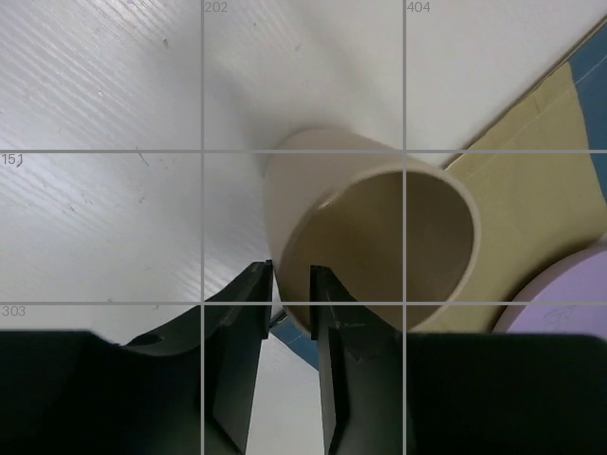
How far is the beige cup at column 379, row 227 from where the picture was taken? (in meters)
0.193
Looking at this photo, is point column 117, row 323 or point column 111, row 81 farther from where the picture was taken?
point column 117, row 323
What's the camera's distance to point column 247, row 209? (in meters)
0.221
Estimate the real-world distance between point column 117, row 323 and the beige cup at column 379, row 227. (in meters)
0.170
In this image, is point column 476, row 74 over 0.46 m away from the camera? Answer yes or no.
No.
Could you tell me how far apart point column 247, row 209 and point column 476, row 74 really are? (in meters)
0.161
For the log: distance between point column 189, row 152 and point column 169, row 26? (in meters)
0.059
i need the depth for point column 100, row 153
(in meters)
0.186
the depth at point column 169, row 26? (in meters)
0.171
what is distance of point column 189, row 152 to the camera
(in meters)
0.197
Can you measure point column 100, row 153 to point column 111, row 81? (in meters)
0.035
